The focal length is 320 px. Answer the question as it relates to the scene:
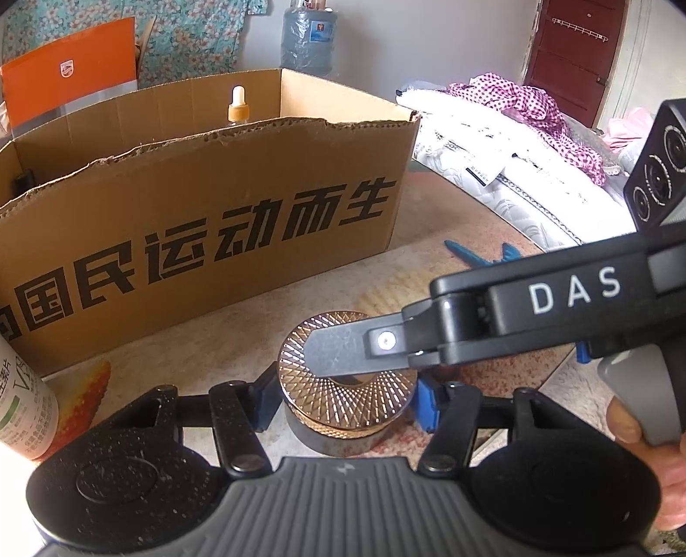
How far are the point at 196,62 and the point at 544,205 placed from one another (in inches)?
63.50

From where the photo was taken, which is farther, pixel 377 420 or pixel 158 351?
pixel 158 351

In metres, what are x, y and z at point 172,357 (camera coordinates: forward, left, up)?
(0.168, 0.100, -0.045)

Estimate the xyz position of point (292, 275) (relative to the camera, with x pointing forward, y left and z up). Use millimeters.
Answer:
(217, 34, 2)

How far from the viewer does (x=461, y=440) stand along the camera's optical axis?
0.220 feet

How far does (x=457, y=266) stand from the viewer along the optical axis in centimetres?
26.0

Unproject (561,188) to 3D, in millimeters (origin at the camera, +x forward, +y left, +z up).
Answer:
(379, -314, 134)

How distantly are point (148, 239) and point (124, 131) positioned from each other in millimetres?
218

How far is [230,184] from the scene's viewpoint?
14.5 centimetres

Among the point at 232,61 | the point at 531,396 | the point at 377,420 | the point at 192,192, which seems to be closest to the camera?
the point at 531,396

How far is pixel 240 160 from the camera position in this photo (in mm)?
140

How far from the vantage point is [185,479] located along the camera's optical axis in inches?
1.94

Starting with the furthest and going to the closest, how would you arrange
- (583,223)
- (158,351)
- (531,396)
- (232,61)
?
(232,61) > (583,223) > (158,351) > (531,396)

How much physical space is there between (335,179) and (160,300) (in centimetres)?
12.2

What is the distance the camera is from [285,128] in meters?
0.141

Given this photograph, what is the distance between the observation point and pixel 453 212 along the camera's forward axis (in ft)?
1.078

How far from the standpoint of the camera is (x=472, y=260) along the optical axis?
0.269 meters

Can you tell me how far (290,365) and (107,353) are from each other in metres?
0.132

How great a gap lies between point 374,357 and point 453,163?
0.554 meters

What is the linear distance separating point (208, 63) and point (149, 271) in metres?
1.634

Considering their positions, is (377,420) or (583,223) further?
(583,223)

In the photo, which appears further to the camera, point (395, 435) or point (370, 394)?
point (395, 435)

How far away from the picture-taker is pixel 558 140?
1.574ft
